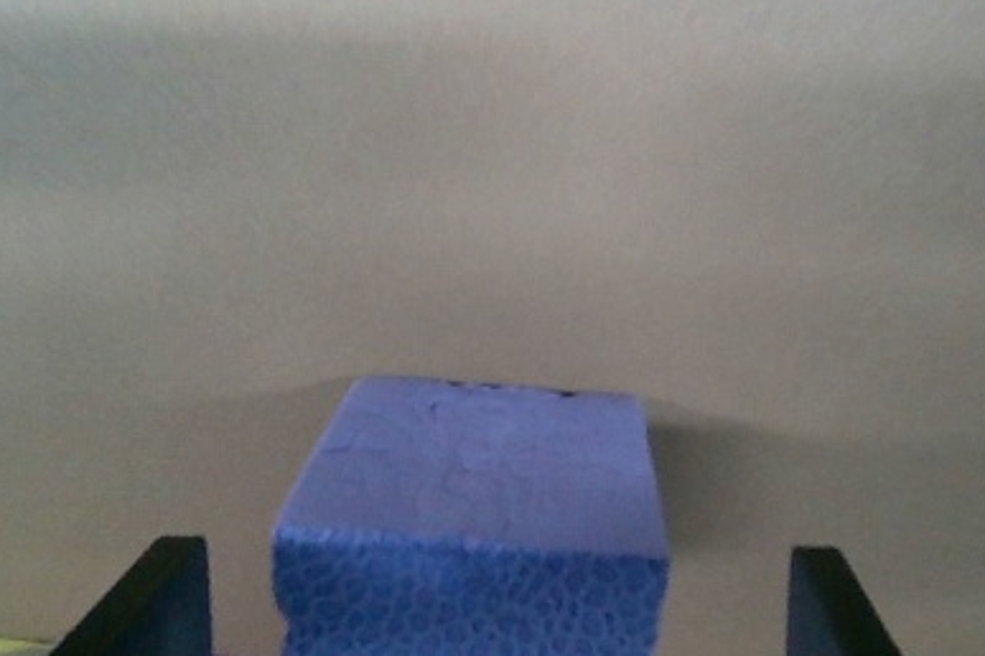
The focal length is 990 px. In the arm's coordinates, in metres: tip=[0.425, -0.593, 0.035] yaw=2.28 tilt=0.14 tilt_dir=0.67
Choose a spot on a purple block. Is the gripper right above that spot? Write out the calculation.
Purple block: pixel (472, 580)
Where the gripper would land: (500, 597)
Error right in the image ≈ -0.002 m
Error up in the image ≈ 0.014 m
Image right, in the arm's axes = (cos(yaw), sin(yaw)) = (cos(2.28), sin(2.28)) = (-0.651, 0.759)
Image up, in the arm's axes = (-sin(yaw), cos(yaw)) = (-0.759, -0.651)
Move = error right * image right + error up * image up = -0.002 * (-0.651, 0.759) + 0.014 * (-0.759, -0.651) = (-0.009, -0.011) m
Goal = tip + move = (0.425, -0.593) + (-0.009, -0.011) = (0.416, -0.604) m
Distance to move = sqrt((-0.009)^2 + (-0.011)^2) = 0.014 m
Lined up (within 0.02 m)? 0.014 < 0.02, so yes
